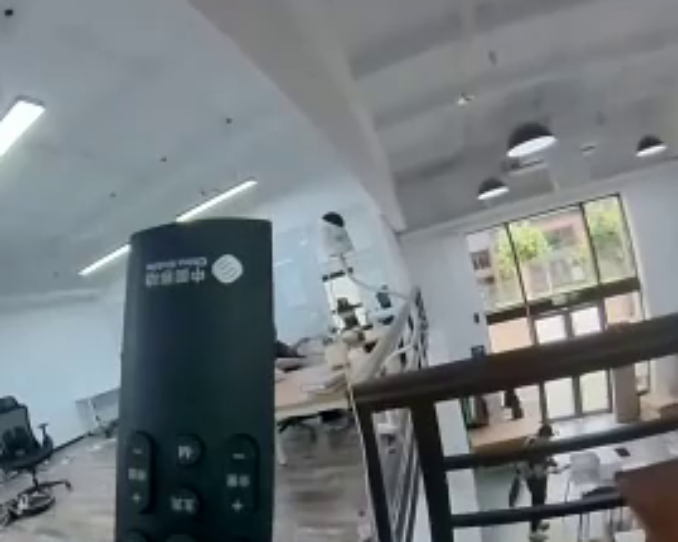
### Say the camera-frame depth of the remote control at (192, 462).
~8.0 centimetres.

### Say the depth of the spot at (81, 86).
~281.3 centimetres.

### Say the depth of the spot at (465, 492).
~183.8 centimetres.

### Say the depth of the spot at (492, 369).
~88.4 centimetres.

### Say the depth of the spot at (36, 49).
~216.0 centimetres.

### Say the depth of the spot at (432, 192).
~729.5 centimetres.

